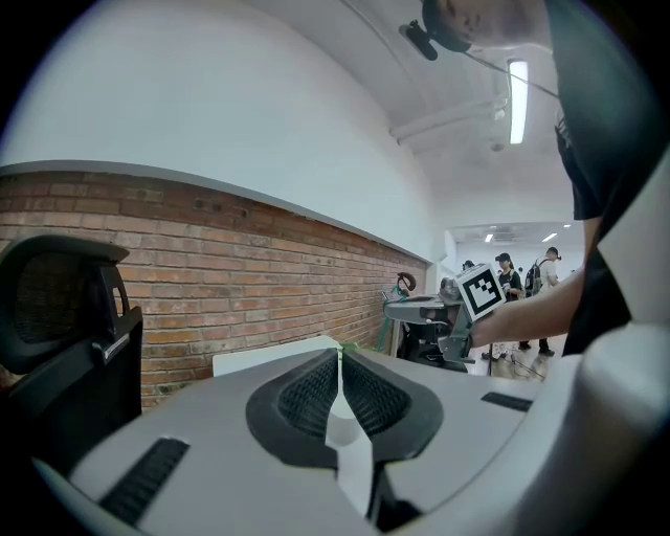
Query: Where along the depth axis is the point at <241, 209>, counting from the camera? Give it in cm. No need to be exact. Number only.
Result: 63
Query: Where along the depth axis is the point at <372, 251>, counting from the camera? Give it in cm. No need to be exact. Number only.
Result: 138
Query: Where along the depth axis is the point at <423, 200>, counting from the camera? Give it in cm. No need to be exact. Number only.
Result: 222
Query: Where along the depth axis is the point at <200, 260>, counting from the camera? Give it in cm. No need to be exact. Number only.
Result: 52
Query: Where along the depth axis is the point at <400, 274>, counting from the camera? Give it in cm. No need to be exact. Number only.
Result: 133
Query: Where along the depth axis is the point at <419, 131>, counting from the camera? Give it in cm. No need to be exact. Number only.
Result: 142
